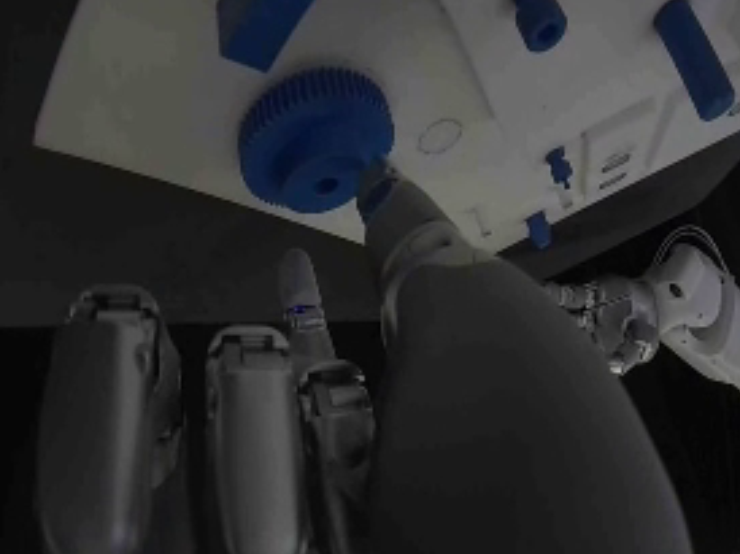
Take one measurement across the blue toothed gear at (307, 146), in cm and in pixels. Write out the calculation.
Real size ≈ 5.3 cm
Opposite edges: (266, 200), (361, 76)
Apparent size = sqrt((361 - 266)^2 + (200 - 76)^2) = 156 px
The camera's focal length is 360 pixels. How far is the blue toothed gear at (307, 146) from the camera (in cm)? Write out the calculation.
Depth = focal length * real size / apparent size = 360 * 5.3 / 156 = 12.2 cm
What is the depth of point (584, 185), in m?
0.275
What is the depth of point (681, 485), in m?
0.989
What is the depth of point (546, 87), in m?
0.131
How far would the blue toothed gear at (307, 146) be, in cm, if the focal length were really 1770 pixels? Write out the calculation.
Depth = focal length * real size / apparent size = 1770 * 5.3 / 156 = 60.1 cm
